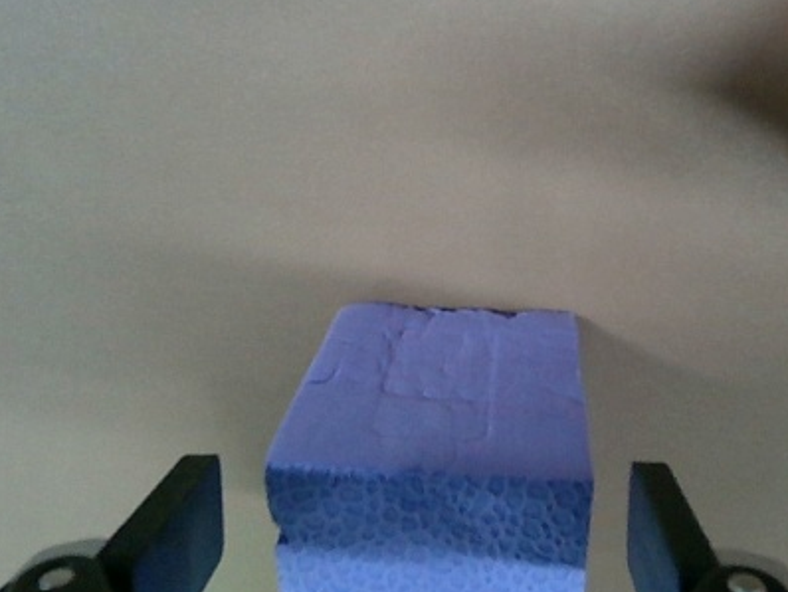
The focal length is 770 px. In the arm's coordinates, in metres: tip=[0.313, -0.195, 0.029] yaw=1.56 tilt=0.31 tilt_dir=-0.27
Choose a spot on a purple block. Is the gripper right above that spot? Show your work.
Purple block: at (426, 523)
Spot straight below the gripper: (425, 506)
Error right in the picture: about 0.004 m
Error up in the picture: about 0.014 m, after correcting for the viewing angle (in raw pixels, the point is below the landing spot)
Picture right, in the arm's axes = (cos(yaw), sin(yaw)) = (cos(1.56), sin(1.56)) = (0.011, 1.000)
Picture up, in the arm's axes = (-sin(yaw), cos(yaw)) = (-1.000, 0.011)
Move = error right * picture right + error up * picture up = 0.004 * (0.011, 1.000) + 0.014 * (-1.000, 0.011) = (-0.014, 0.004) m
New position = tip + move = (0.313, -0.195) + (-0.014, 0.004) = (0.299, -0.191) m
Length of the move = sqrt((-0.014)^2 + 0.004^2) = 0.015 m
Lined up (within 0.02 m)? 0.015 < 0.02, so yes
